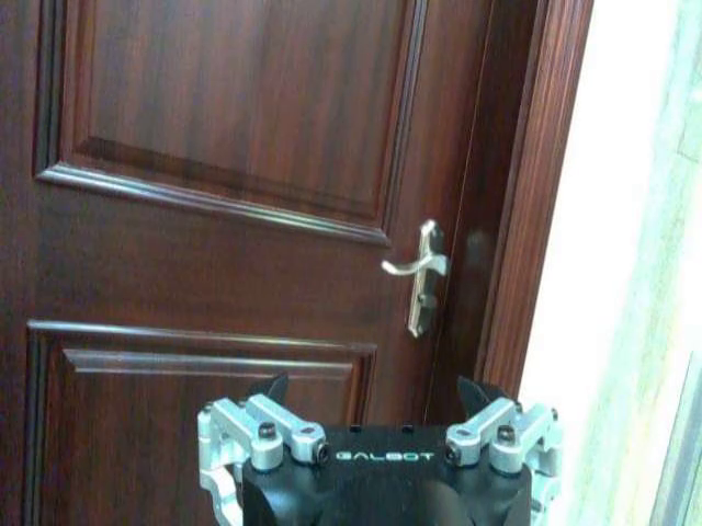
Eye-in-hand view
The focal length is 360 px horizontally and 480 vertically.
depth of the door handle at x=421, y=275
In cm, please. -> Approx. 55.5cm
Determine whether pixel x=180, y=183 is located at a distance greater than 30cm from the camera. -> Yes
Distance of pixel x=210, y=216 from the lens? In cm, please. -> Approx. 44.8cm
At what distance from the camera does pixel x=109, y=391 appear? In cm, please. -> Approx. 43.5cm
